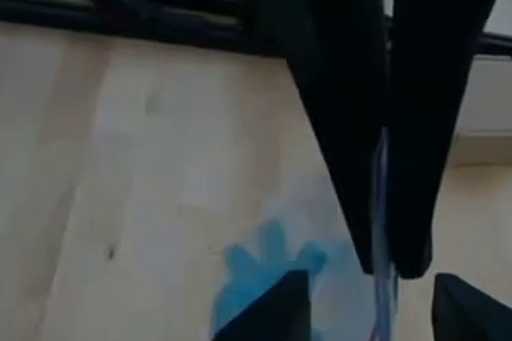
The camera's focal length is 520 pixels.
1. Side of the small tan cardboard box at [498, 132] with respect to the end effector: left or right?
right
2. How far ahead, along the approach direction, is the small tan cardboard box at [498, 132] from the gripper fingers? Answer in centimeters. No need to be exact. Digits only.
40
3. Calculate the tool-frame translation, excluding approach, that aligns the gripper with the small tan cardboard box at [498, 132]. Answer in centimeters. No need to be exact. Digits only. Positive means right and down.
16, 5
